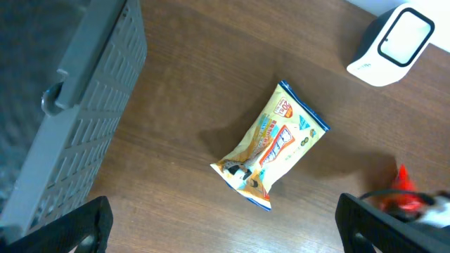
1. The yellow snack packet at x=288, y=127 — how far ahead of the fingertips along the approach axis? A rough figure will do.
12 inches.
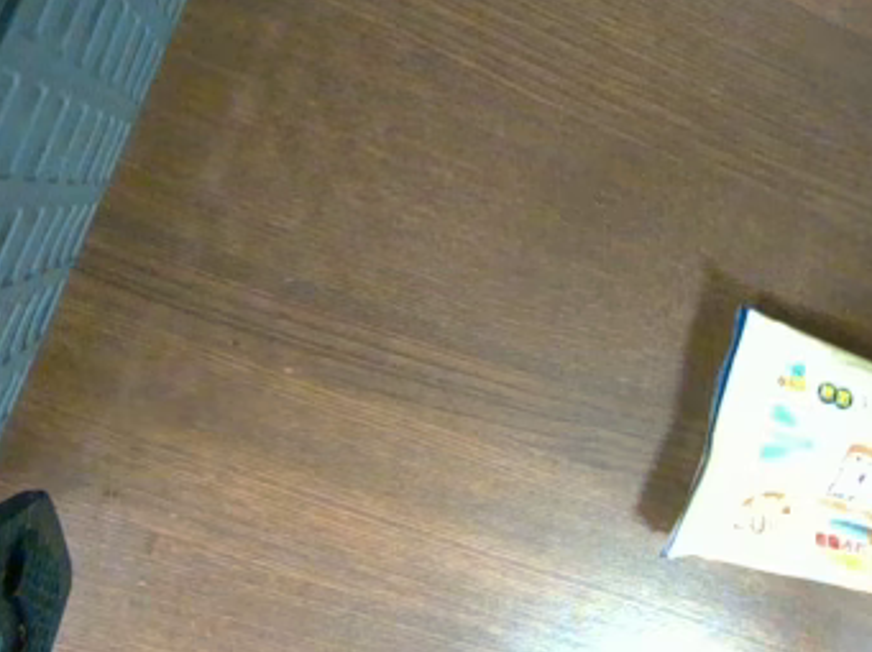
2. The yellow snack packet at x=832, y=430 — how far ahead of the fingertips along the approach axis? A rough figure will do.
11 inches.
